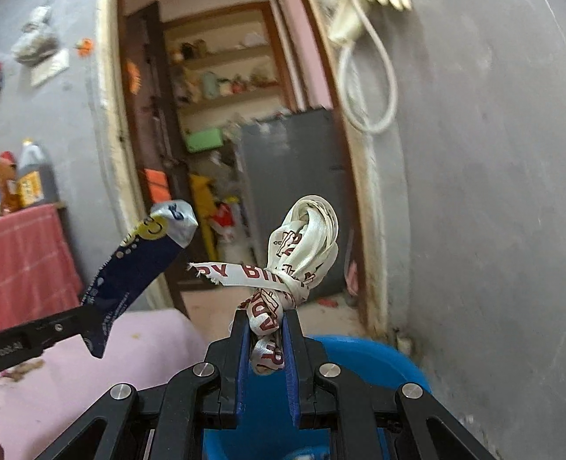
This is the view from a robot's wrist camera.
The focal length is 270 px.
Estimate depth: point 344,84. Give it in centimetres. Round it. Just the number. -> 58
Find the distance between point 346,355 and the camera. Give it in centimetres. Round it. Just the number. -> 36
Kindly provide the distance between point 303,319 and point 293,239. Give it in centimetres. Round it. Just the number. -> 107
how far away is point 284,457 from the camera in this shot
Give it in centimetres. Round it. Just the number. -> 38
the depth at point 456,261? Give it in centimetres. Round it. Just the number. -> 58
